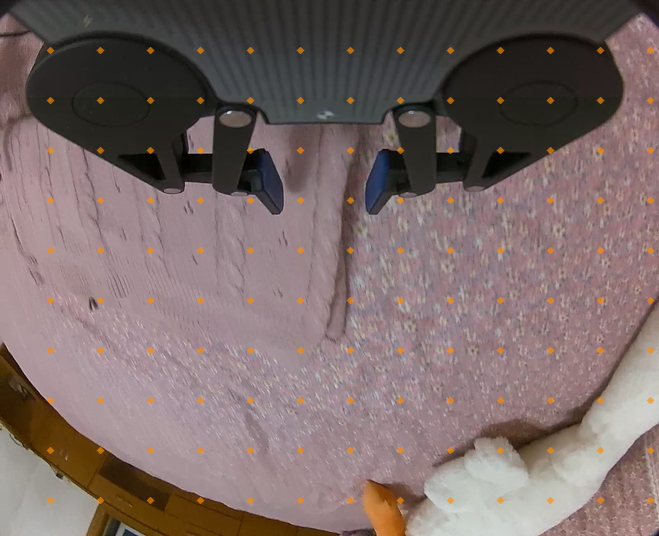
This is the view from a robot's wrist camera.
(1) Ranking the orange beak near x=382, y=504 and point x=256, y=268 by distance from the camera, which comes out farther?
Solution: the orange beak near x=382, y=504
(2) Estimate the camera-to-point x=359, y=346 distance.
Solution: 0.30 m
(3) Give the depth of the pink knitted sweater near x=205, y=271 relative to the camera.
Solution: 0.27 m
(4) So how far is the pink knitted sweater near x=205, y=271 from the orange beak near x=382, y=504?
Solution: 0.56 m
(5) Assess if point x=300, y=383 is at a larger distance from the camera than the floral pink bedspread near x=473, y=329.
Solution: yep
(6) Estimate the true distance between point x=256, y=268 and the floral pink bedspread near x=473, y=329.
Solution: 0.20 m
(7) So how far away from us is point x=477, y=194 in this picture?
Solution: 0.19 m
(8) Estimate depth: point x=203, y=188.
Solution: 0.22 m
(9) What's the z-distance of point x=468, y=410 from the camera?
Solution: 0.33 m
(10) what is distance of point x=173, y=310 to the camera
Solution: 0.31 m
